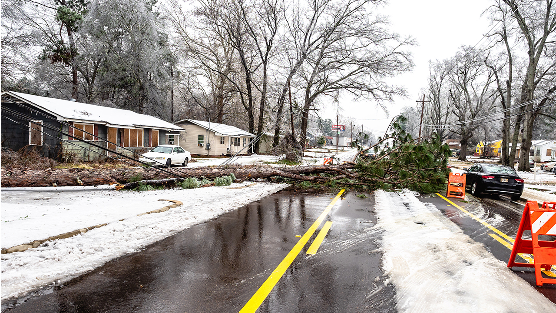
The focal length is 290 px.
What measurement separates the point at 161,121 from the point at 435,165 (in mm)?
25552

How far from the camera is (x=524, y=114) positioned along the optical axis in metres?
28.0

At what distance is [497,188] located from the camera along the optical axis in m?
11.3

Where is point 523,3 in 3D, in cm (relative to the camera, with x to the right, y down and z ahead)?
(1848, -1149, 2206)

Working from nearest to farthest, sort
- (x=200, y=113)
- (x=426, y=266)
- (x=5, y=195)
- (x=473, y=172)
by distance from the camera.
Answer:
(x=426, y=266) → (x=5, y=195) → (x=473, y=172) → (x=200, y=113)

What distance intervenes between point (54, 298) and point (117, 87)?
33868 millimetres

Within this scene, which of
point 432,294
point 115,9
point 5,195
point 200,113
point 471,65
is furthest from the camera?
point 200,113

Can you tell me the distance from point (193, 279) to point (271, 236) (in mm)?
2127

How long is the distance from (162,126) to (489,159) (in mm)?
51350

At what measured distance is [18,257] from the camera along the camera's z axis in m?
4.03

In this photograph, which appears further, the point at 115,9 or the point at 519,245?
the point at 115,9

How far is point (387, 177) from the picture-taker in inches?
541

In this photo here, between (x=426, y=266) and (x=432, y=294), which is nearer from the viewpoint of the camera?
(x=432, y=294)

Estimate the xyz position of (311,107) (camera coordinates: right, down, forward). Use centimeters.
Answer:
(402, -584, 3503)

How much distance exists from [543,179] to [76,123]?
103ft

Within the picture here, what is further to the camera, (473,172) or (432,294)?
(473,172)

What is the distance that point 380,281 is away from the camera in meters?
3.79

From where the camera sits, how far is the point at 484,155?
187 ft

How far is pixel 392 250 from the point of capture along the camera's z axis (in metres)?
4.96

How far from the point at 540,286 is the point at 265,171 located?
10.5 m

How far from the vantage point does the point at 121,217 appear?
612cm

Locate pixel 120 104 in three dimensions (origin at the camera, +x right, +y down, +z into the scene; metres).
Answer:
(-18.30, -6.00, 34.19)

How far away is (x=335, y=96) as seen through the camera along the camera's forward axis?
33.2m
